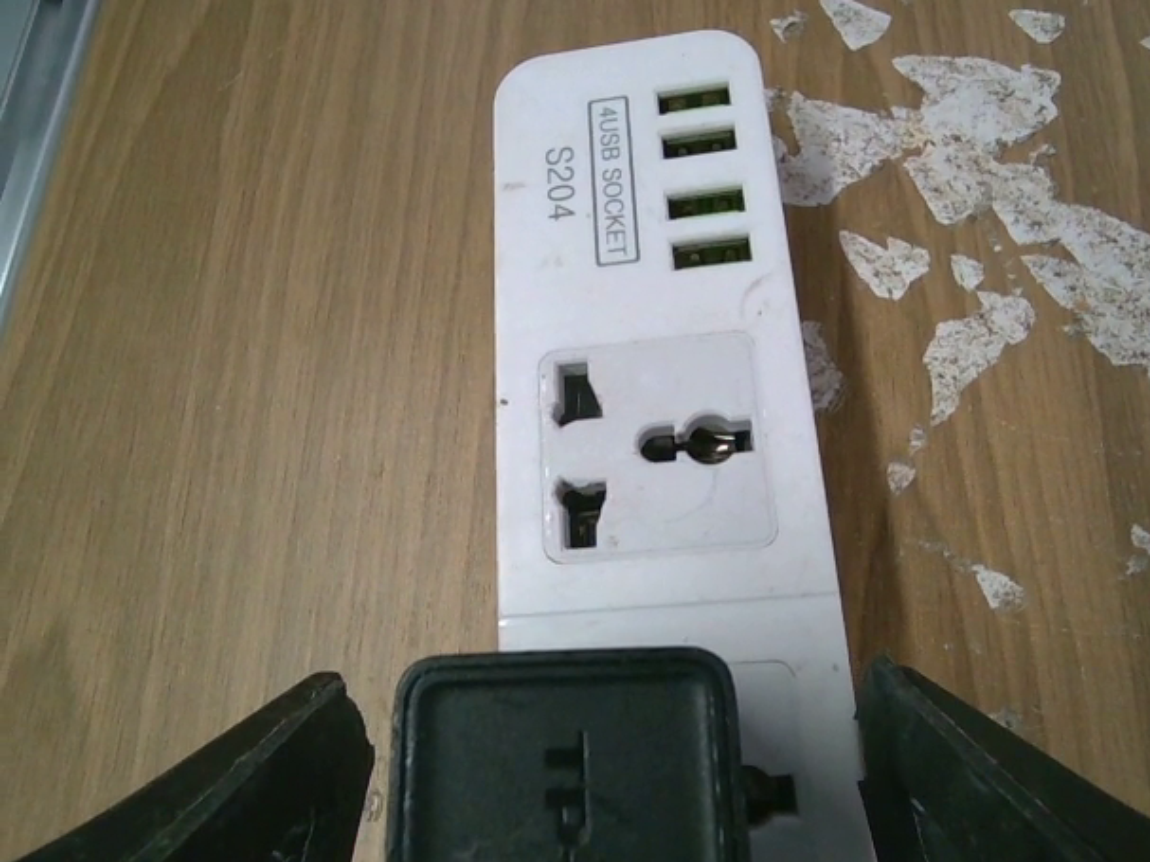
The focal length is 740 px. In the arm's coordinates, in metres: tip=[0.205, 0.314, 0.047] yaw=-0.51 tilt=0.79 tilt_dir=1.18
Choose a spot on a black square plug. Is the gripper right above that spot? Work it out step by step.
Black square plug: pixel (559, 787)
Going straight down, the gripper lands at: (613, 712)
Error right in the image ≈ 0.002 m
Error up in the image ≈ -0.005 m
Image right, in the arm's axes = (cos(yaw), sin(yaw)) = (cos(-0.51), sin(-0.51)) = (0.873, -0.488)
Image up, in the arm's axes = (-sin(yaw), cos(yaw)) = (0.488, 0.873)
Move = error right × image right + error up × image up = 0.002 × (0.873, -0.488) + (-0.005) × (0.488, 0.873) = (-0.001, -0.005) m
New position = tip + move = (0.205, 0.314) + (-0.001, -0.005) = (0.204, 0.309) m
Distance to move = √((-0.001)² + (-0.005)²) = 0.005 m
Lined up (within 0.02 m)? 0.005 < 0.02, so yes
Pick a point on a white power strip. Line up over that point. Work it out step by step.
White power strip: pixel (664, 285)
Going straight down, the gripper lands at: (613, 712)
Error right in the image ≈ 0.009 m
Error up in the image ≈ 0.064 m
Image right, in the arm's axes = (cos(yaw), sin(yaw)) = (cos(-0.51), sin(-0.51)) = (0.873, -0.488)
Image up, in the arm's axes = (-sin(yaw), cos(yaw)) = (0.488, 0.873)
Move = error right × image right + error up × image up = 0.009 × (0.873, -0.488) + 0.064 × (0.488, 0.873) = (0.039, 0.051) m
New position = tip + move = (0.205, 0.314) + (0.039, 0.051) = (0.244, 0.365) m
Distance to move = √(0.039² + 0.051²) = 0.064 m
Lined up to begin with (within 0.02 m)? 0.064 ≥ 0.02, so no
